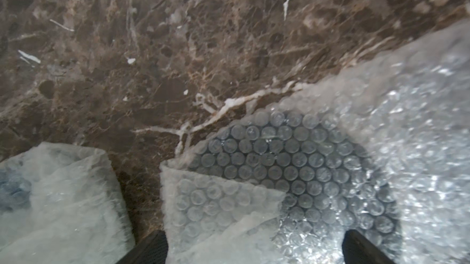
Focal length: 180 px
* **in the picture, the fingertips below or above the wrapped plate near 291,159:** below
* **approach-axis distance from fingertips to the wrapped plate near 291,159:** 4.0 centimeters
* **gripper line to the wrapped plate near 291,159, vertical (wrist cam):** up by 2.2 centimeters
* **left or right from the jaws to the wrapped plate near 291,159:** right
